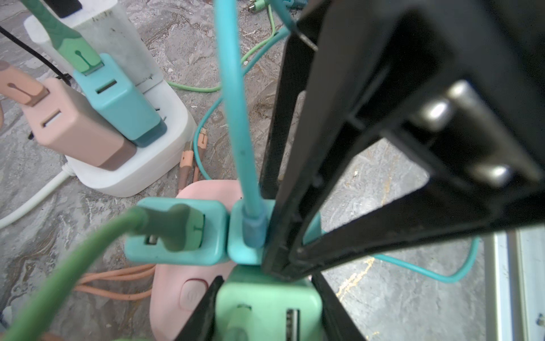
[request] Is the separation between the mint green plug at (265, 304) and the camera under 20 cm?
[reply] yes
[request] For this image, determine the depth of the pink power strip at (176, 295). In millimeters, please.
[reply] 114 mm
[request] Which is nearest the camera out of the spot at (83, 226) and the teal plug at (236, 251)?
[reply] the teal plug at (236, 251)
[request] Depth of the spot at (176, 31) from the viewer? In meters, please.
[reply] 0.239 m
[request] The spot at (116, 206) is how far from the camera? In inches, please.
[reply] 6.7 in
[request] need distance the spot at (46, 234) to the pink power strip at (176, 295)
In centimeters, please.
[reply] 14.3 cm
